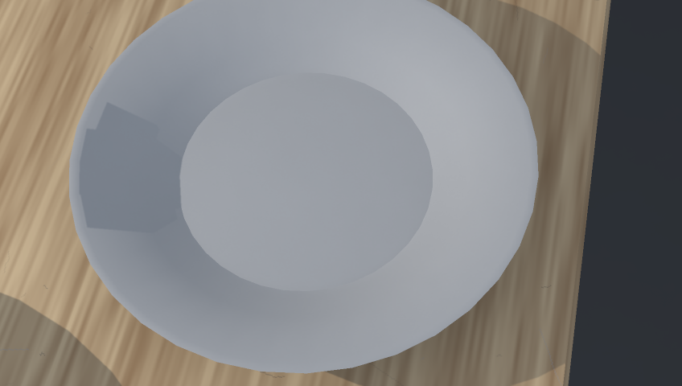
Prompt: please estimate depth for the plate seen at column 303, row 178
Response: 39.9 cm

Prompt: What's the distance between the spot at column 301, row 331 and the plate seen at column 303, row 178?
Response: 6.8 cm

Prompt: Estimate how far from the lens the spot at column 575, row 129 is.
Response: 41.3 cm

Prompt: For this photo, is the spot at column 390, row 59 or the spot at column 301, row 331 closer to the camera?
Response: The spot at column 301, row 331

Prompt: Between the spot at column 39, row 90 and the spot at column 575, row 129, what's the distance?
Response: 21.9 cm

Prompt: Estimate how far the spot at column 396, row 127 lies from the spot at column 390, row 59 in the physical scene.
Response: 3.0 cm

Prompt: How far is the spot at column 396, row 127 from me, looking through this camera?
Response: 41.0 cm

